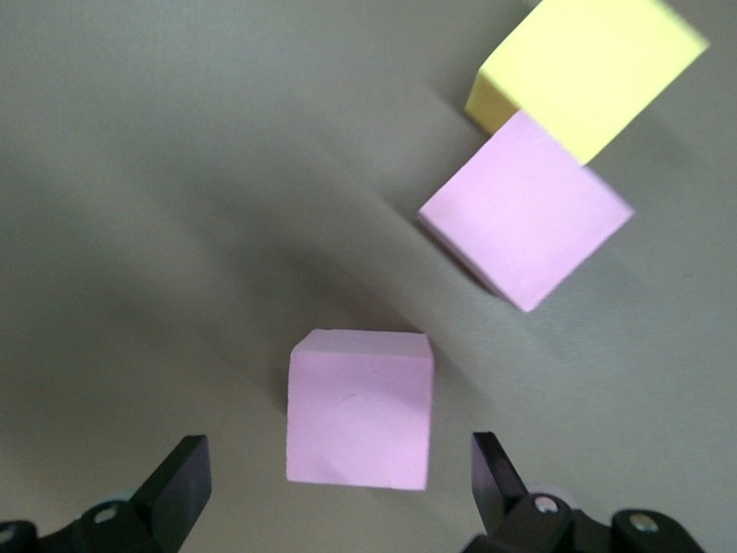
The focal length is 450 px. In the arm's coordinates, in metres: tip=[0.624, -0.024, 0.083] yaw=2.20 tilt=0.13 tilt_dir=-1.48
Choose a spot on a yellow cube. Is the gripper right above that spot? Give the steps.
Yellow cube: at (584, 63)
Where the gripper would land: (353, 410)
Error right in the picture ≈ 0.096 m
Error up in the picture ≈ 0.144 m
Picture right, in the arm's axes = (cos(yaw), sin(yaw)) = (cos(2.20), sin(2.20)) = (-0.589, 0.808)
Picture up, in the arm's axes = (-sin(yaw), cos(yaw)) = (-0.808, -0.589)
Move = error right · picture right + error up · picture up = 0.096 · (-0.589, 0.808) + 0.144 · (-0.808, -0.589) = (-0.173, -0.007) m
Goal = tip + move = (0.624, -0.024) + (-0.173, -0.007) = (0.451, -0.031) m
Length of the move = √((-0.173)² + (-0.007)²) = 0.173 m
Lined up (within 0.02 m)? 0.173 ≥ 0.02, so no
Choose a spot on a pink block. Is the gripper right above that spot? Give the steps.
Pink block: at (523, 213)
Where the gripper would land: (353, 410)
Error right in the picture ≈ 0.073 m
Error up in the picture ≈ 0.084 m
Picture right, in the arm's axes = (cos(yaw), sin(yaw)) = (cos(2.20), sin(2.20)) = (-0.589, 0.808)
Picture up, in the arm's axes = (-sin(yaw), cos(yaw)) = (-0.808, -0.589)
Move = error right · picture right + error up · picture up = 0.073 · (-0.589, 0.808) + 0.084 · (-0.808, -0.589) = (-0.111, 0.010) m
Goal = tip + move = (0.624, -0.024) + (-0.111, 0.010) = (0.513, -0.014) m
Length of the move = √((-0.111)² + 0.010²) = 0.111 m
Lined up (within 0.02 m)? 0.111 ≥ 0.02, so no
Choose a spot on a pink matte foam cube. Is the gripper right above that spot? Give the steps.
Pink matte foam cube: at (359, 383)
Where the gripper would land: (353, 410)
Error right in the picture ≈ 0.003 m
Error up in the picture ≈ 0.013 m
Picture right, in the arm's axes = (cos(yaw), sin(yaw)) = (cos(2.20), sin(2.20)) = (-0.589, 0.808)
Picture up, in the arm's axes = (-sin(yaw), cos(yaw)) = (-0.808, -0.589)
Move = error right · picture right + error up · picture up = 0.003 · (-0.589, 0.808) + 0.013 · (-0.808, -0.589) = (-0.012, -0.005) m
Goal = tip + move = (0.624, -0.024) + (-0.012, -0.005) = (0.612, -0.029) m
Length of the move = √((-0.012)² + (-0.005)²) = 0.013 m
Lined up (within 0.02 m)? 0.013 < 0.02, so yes
